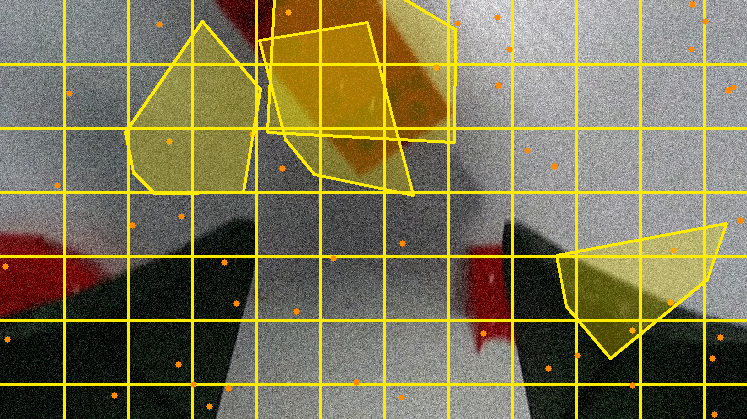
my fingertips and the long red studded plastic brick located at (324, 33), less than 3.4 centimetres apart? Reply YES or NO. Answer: NO.
